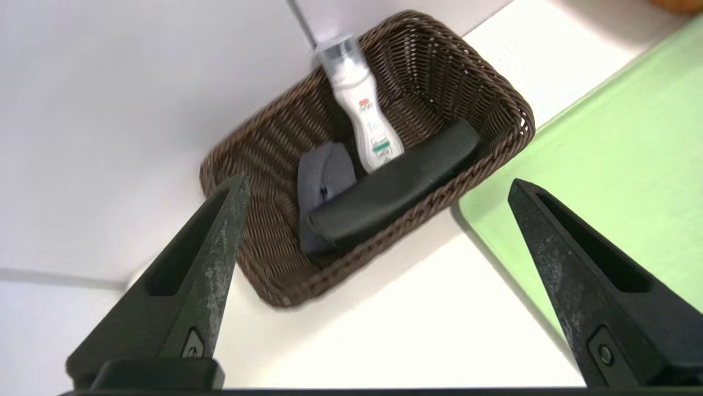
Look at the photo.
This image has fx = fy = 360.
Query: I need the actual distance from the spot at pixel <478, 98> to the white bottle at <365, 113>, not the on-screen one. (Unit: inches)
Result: 4 in
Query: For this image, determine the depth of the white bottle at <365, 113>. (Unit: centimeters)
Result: 36 cm
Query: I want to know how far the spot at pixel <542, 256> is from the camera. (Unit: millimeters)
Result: 104 mm
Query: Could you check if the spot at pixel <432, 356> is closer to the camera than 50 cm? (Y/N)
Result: Y
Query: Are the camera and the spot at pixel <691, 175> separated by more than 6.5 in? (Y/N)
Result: Y
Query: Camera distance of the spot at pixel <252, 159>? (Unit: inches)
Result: 16 in
